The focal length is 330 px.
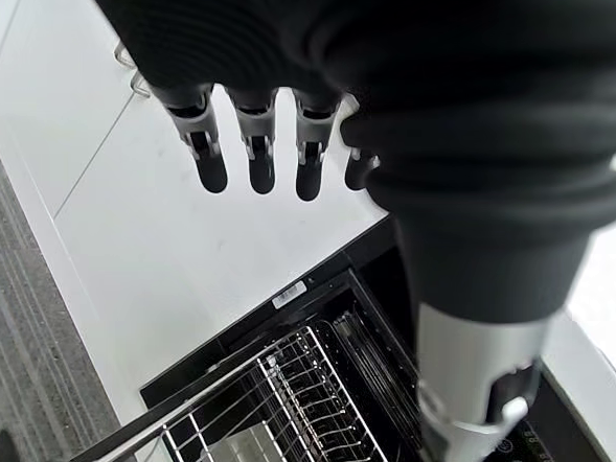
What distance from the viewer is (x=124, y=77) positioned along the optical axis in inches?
23.00

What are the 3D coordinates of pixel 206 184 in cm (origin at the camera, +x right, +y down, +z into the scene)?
(-5.6, -2.5, 17.9)

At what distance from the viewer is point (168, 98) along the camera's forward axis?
0.379ft

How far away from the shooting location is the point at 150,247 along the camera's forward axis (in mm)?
583

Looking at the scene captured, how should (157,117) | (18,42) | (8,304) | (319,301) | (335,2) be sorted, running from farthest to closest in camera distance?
1. (18,42)
2. (8,304)
3. (157,117)
4. (319,301)
5. (335,2)

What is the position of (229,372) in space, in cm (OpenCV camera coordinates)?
(-8.8, 15.6, 34.7)

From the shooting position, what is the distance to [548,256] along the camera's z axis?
2.03 inches

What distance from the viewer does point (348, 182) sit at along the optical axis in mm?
178

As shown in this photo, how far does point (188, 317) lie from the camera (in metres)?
0.547

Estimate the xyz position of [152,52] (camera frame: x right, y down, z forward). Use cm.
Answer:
(-3.6, -4.1, 7.9)

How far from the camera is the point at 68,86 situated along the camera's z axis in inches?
26.10

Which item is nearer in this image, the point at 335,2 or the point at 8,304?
the point at 335,2

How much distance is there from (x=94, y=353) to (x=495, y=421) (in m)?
0.818

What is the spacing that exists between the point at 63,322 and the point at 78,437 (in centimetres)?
23.7

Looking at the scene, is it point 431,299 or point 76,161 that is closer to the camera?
point 431,299

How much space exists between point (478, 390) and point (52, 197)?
888mm

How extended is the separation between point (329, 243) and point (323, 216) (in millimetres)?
35

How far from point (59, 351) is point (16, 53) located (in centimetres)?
66.5

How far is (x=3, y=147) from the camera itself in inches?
31.69

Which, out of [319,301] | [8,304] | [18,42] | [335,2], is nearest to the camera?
[335,2]

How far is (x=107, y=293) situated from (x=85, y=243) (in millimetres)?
118

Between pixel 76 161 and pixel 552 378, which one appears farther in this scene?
pixel 76 161

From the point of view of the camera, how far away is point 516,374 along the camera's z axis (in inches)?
2.63
